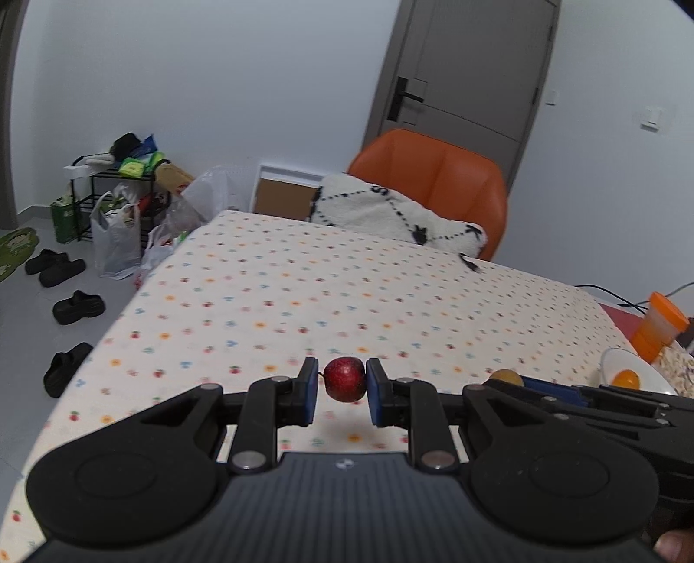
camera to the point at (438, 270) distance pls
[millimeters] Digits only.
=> 434
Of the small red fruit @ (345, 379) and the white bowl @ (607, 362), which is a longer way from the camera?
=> white bowl
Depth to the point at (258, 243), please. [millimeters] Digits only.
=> 382
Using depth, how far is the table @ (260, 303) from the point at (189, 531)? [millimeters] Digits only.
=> 257
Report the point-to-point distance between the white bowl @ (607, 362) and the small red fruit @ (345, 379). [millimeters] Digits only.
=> 336
